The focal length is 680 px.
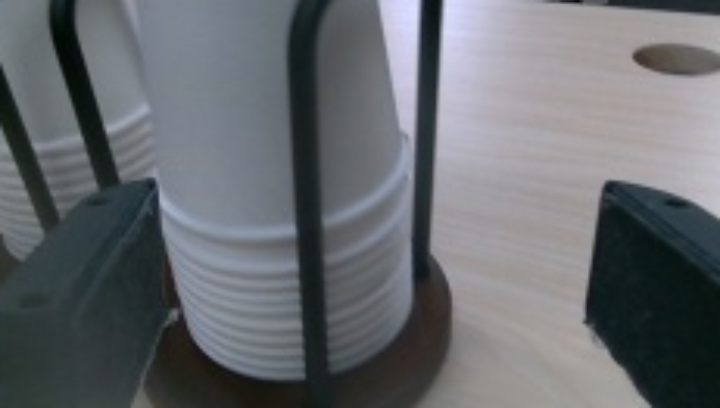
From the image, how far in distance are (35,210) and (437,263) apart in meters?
0.145

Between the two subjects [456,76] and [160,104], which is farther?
[456,76]

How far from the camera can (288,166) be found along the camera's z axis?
0.165 meters

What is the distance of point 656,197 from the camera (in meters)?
0.093

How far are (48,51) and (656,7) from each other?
3.663 ft

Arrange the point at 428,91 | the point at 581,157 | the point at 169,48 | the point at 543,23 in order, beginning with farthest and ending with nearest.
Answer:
the point at 543,23 → the point at 581,157 → the point at 428,91 → the point at 169,48

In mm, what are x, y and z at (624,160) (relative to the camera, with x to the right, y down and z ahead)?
(121, -20, 319)

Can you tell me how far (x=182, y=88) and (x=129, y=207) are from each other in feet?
0.258

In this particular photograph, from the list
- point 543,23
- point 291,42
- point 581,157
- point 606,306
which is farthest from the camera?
point 543,23

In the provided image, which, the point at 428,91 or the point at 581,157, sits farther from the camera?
the point at 581,157

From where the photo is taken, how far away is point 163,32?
0.158 metres

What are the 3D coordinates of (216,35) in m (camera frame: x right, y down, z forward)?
(-0.032, -0.038, 0.150)

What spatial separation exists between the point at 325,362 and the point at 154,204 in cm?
9.8

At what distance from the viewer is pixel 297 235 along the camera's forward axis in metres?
0.161

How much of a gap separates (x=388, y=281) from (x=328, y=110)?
6.0 cm

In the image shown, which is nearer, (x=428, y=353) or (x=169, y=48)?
(x=169, y=48)

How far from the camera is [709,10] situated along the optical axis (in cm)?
109.1

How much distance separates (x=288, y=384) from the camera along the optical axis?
0.198 m

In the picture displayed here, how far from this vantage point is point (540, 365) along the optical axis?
8.60 inches

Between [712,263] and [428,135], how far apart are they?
0.440 feet

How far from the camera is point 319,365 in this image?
0.181 meters

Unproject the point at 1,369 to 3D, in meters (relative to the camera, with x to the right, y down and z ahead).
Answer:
(-0.036, 0.017, 0.066)

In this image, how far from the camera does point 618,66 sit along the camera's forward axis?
0.407 metres
